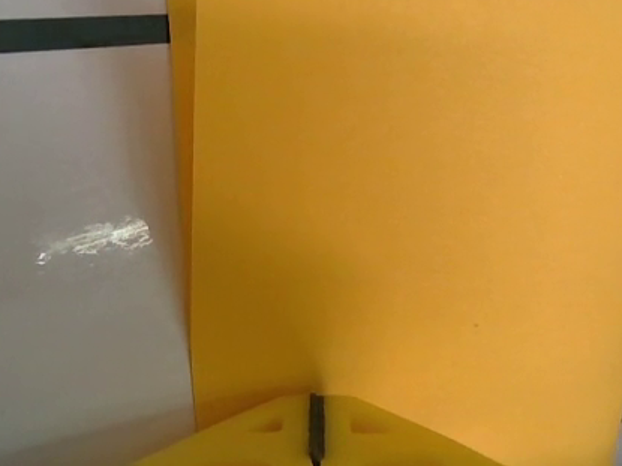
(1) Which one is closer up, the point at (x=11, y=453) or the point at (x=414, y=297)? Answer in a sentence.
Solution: The point at (x=11, y=453) is closer.
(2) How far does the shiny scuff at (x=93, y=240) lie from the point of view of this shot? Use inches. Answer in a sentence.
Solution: The camera is 3.0 inches from the shiny scuff at (x=93, y=240).
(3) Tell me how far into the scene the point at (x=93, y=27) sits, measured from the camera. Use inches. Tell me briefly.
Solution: About 3.0 inches.
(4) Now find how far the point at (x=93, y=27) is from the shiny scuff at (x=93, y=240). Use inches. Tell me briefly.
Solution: 1.1 inches
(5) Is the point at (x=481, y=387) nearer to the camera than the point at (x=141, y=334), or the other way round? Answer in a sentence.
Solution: The point at (x=141, y=334) is in front.
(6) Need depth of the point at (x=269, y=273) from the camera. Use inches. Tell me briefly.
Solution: About 3.5 inches.
